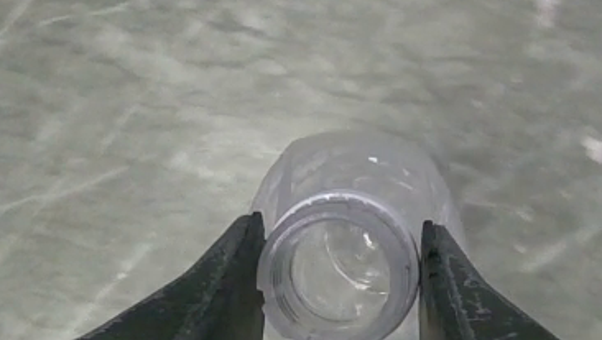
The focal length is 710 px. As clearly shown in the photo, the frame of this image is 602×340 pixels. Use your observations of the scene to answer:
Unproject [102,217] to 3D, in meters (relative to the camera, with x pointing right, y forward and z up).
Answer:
(-0.097, 0.365, -0.023)

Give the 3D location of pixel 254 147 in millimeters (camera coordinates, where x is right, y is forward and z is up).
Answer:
(-22, 356, 12)

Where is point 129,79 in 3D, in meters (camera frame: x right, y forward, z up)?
(-0.084, 0.363, 0.045)

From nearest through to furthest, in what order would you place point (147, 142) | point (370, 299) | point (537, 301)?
point (370, 299), point (537, 301), point (147, 142)

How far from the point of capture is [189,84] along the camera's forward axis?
14.15 inches

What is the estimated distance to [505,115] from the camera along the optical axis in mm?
341

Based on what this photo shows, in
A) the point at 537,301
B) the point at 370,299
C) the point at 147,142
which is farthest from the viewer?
the point at 147,142

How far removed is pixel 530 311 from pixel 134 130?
0.215 metres

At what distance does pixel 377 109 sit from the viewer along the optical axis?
348mm

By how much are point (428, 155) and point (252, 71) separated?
3.79 inches

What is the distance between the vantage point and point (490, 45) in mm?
342

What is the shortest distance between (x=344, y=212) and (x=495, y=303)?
5.9 centimetres

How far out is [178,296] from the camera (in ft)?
0.335

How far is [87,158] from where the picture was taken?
0.366 m

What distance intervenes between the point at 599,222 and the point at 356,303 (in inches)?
8.97

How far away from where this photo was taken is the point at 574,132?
13.26 inches

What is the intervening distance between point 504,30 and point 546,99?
0.040 m

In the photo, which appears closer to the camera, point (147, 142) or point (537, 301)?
point (537, 301)

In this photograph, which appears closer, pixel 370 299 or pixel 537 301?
pixel 370 299

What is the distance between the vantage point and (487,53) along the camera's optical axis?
342 mm

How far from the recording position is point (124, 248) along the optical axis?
0.364m

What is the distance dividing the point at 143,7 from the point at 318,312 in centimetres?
25.4
